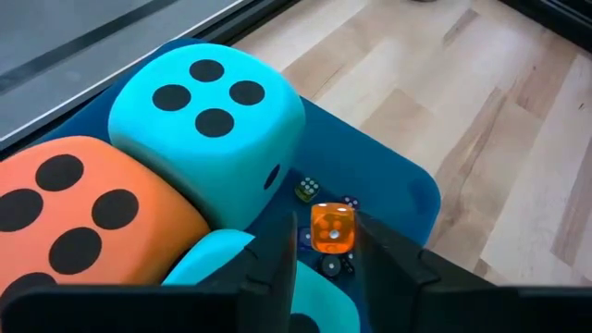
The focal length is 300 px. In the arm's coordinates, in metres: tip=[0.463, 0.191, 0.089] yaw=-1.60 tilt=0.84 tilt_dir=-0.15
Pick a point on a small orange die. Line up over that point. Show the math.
Small orange die: pixel (332, 228)
Spot straight below the gripper: (326, 221)
Error right in the picture ≈ 0.002 m
Error up in the picture ≈ -0.003 m
Picture right, in the arm's axes = (cos(yaw), sin(yaw)) = (cos(-1.60), sin(-1.60)) = (-0.029, -1.000)
Picture up, in the arm's axes = (-sin(yaw), cos(yaw)) = (1.000, -0.029)
Move = error right × picture right + error up × picture up = 0.002 × (-0.029, -1.000) + (-0.003) × (1.000, -0.029) = (-0.003, -0.002) m
Target = tip + move = (0.463, 0.191) + (-0.003, -0.002) = (0.460, 0.189) m
Distance to move = √((-0.003)² + (-0.002)²) = 0.004 m
Lined up before the move (within 0.02 m)? 0.004 < 0.02, so yes
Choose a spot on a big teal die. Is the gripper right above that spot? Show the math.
Big teal die: pixel (208, 125)
Spot straight below the gripper: (326, 221)
Error right in the picture ≈ -0.049 m
Error up in the picture ≈ 0.047 m
Picture right, in the arm's axes = (cos(yaw), sin(yaw)) = (cos(-1.60), sin(-1.60)) = (-0.029, -1.000)
Picture up, in the arm's axes = (-sin(yaw), cos(yaw)) = (1.000, -0.029)
Move = error right × picture right + error up × picture up = -0.049 × (-0.029, -1.000) + 0.047 × (1.000, -0.029) = (0.048, 0.048) m
Target = tip + move = (0.463, 0.191) + (0.048, 0.048) = (0.511, 0.239) m
Distance to move = √(0.048² + 0.048²) = 0.068 m
Lined up (within 0.02 m)? 0.068 ≥ 0.02, so no
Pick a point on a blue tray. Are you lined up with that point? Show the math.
Blue tray: pixel (398, 180)
Spot straight below the gripper: (326, 221)
Error right in the picture ≈ 0.056 m
Error up in the picture ≈ 0.043 m
Picture right, in the arm's axes = (cos(yaw), sin(yaw)) = (cos(-1.60), sin(-1.60)) = (-0.029, -1.000)
Picture up, in the arm's axes = (-sin(yaw), cos(yaw)) = (1.000, -0.029)
Move = error right × picture right + error up × picture up = 0.056 × (-0.029, -1.000) + 0.043 × (1.000, -0.029) = (0.041, -0.057) m
Target = tip + move = (0.463, 0.191) + (0.041, -0.057) = (0.504, 0.134) m
Distance to move = √(0.041² + (-0.057)²) = 0.070 m
Lined up (within 0.02 m)? 0.070 ≥ 0.02, so no
